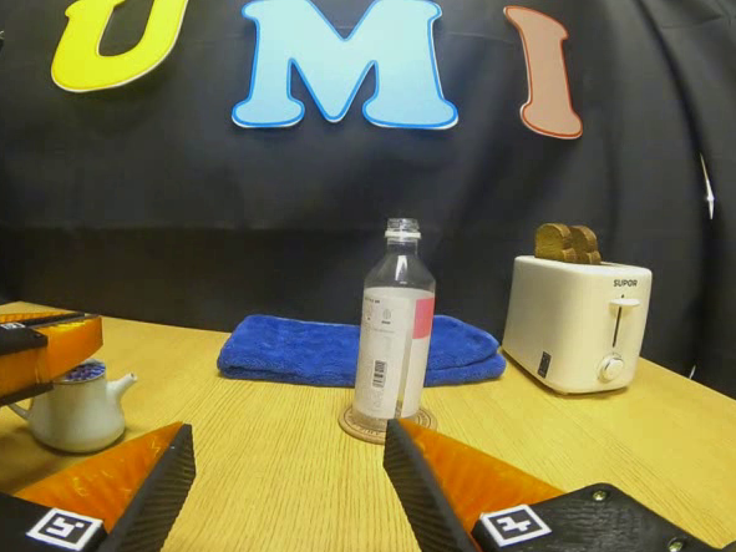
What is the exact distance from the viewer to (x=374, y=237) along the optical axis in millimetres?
605

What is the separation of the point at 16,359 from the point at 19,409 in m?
0.129

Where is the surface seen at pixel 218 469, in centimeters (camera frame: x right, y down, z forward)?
(-10.0, 16.2, 24.0)

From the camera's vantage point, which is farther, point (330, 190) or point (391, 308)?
point (330, 190)

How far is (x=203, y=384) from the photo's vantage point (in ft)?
1.285

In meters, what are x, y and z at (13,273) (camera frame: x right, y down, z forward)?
(-0.682, 0.004, 0.536)

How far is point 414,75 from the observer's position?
58.3cm

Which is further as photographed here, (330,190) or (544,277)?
(330,190)

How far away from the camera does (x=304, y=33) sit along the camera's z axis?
555mm

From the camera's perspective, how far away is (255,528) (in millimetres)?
182

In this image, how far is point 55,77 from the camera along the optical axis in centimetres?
47.2

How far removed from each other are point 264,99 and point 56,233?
0.466 metres

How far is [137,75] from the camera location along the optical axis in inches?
19.91

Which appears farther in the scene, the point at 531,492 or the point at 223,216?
the point at 223,216

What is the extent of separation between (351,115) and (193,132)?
260 mm

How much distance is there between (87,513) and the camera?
6.3 centimetres

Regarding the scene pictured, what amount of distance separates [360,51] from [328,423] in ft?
2.052

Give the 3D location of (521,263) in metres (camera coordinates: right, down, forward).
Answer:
(0.228, -0.018, 0.553)

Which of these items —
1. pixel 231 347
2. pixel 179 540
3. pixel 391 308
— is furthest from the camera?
pixel 231 347

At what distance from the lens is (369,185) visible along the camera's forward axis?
1.950ft

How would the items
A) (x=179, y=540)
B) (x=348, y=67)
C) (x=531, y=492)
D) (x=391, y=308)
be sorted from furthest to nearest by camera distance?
(x=348, y=67) > (x=391, y=308) > (x=179, y=540) > (x=531, y=492)

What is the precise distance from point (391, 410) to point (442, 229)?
1.228 ft

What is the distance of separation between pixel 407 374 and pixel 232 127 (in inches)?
19.61
